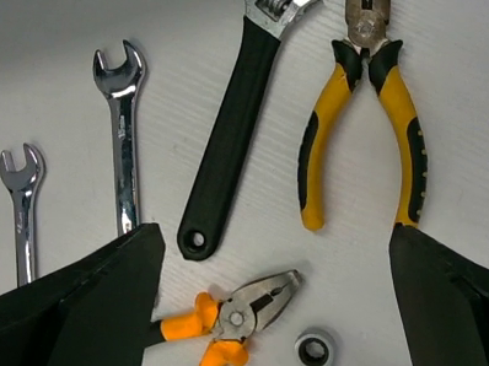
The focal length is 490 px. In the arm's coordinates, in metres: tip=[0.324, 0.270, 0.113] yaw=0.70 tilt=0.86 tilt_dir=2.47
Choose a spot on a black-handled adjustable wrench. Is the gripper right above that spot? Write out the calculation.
Black-handled adjustable wrench: pixel (238, 108)
Where the gripper would land: (318, 205)
Offset right in the picture ≈ -0.043 m
Offset up in the picture ≈ 0.049 m
Picture right, in the arm's axes = (cos(yaw), sin(yaw)) = (cos(0.70), sin(0.70)) = (0.765, 0.644)
Picture up, in the arm's axes = (-sin(yaw), cos(yaw)) = (-0.644, 0.765)
Move = offset right × picture right + offset up × picture up = -0.043 × (0.765, 0.644) + 0.049 × (-0.644, 0.765) = (-0.064, 0.010) m
Target = tip + move = (0.324, 0.270) + (-0.064, 0.010) = (0.260, 0.280) m
Distance to move = √((-0.064)² + 0.010²) = 0.065 m
Lined up (within 0.02 m)? 0.065 ≥ 0.02, so no
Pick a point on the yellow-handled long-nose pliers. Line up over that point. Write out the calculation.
Yellow-handled long-nose pliers: pixel (366, 47)
Where the gripper would land: (318, 205)
Offset right in the picture ≈ 0.024 m
Offset up in the picture ≈ 0.077 m
Picture right, in the arm's axes = (cos(yaw), sin(yaw)) = (cos(0.70), sin(0.70)) = (0.765, 0.644)
Picture up, in the arm's axes = (-sin(yaw), cos(yaw)) = (-0.644, 0.765)
Move = offset right × picture right + offset up × picture up = 0.024 × (0.765, 0.644) + 0.077 × (-0.644, 0.765) = (-0.031, 0.074) m
Target = tip + move = (0.324, 0.270) + (-0.031, 0.074) = (0.293, 0.344) m
Distance to move = √((-0.031)² + 0.074²) = 0.080 m
Lined up before the move (within 0.02 m)? 0.080 ≥ 0.02, so no
